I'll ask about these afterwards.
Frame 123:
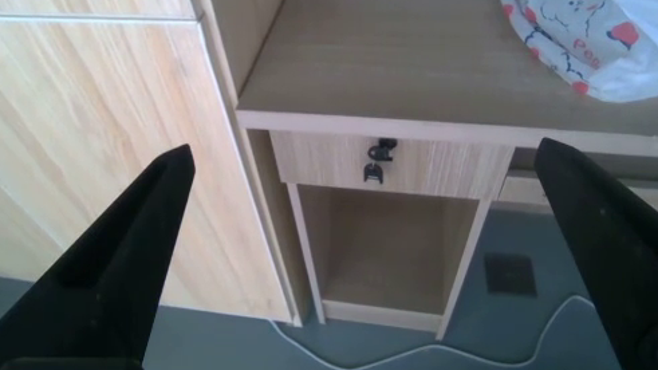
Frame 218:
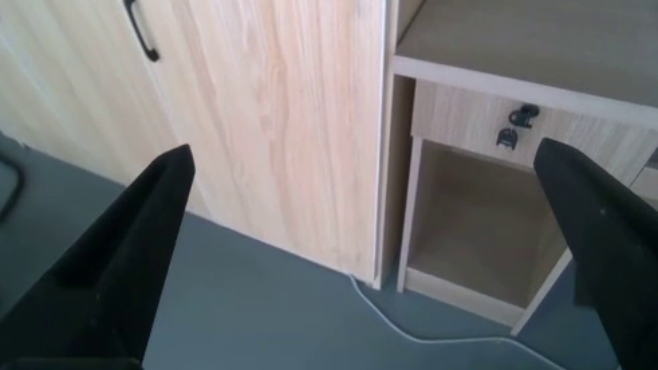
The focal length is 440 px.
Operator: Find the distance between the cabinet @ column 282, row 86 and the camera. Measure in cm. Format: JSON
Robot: {"value_cm": 67.4}
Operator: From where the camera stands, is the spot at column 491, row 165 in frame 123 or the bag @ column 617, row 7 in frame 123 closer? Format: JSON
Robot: {"value": "bag @ column 617, row 7 in frame 123"}
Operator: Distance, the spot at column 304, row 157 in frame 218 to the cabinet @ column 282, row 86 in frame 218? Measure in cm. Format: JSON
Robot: {"value_cm": 15.3}
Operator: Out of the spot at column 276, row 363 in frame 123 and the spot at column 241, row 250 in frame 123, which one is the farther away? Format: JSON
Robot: {"value": "spot at column 276, row 363 in frame 123"}
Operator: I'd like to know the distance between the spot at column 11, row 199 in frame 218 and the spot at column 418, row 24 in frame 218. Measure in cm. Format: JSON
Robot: {"value_cm": 126.2}
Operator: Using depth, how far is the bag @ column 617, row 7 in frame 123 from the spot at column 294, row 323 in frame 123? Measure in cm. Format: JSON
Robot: {"value_cm": 85.8}
